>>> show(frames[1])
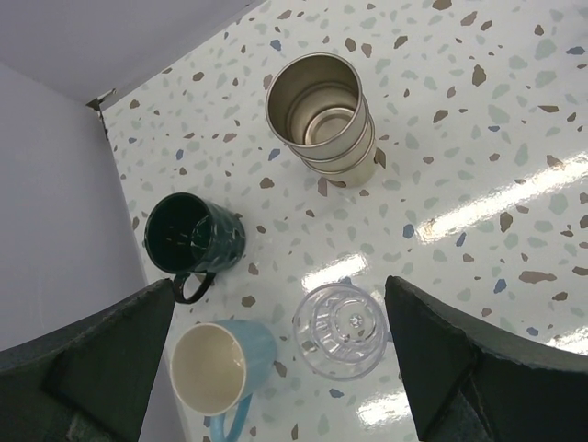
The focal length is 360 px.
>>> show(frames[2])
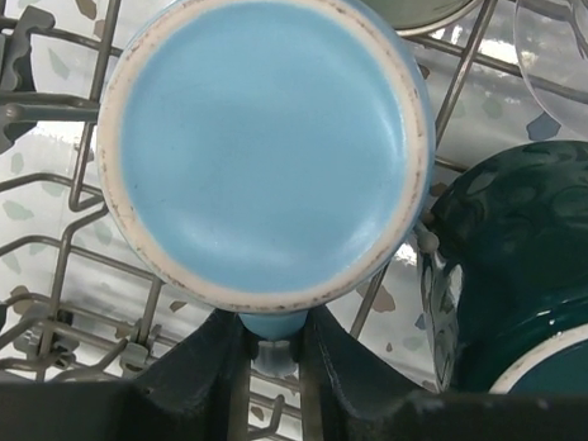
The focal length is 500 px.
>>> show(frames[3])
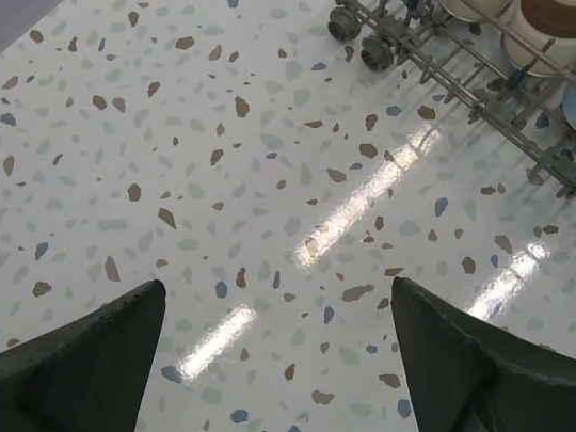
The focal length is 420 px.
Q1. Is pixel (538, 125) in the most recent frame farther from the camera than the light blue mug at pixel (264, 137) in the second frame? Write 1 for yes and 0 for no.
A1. 1

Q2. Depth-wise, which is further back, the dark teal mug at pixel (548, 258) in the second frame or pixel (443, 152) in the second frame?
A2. pixel (443, 152) in the second frame

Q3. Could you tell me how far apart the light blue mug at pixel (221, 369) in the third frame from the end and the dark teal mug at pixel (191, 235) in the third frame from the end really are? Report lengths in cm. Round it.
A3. roughly 17 centimetres

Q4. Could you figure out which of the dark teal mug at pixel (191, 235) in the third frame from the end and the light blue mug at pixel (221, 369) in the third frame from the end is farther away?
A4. the dark teal mug

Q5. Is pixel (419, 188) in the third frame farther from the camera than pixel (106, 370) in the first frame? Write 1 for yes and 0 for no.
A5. 1

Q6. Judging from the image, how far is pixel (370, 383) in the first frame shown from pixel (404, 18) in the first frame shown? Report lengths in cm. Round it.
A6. roughly 42 centimetres

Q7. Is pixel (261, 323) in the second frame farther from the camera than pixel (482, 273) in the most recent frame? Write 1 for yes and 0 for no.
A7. 0

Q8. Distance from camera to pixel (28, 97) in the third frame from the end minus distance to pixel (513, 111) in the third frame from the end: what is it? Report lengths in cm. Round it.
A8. roughly 12 centimetres

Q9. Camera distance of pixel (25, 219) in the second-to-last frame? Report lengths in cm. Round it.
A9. roughly 26 centimetres

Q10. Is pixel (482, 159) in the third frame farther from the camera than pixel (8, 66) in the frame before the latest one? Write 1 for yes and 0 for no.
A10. 1

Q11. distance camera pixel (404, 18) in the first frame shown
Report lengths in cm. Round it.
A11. roughly 43 centimetres

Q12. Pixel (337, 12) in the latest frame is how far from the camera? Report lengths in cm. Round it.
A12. roughly 41 centimetres

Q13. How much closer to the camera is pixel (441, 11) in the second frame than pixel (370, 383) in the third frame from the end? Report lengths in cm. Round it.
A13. 22 centimetres

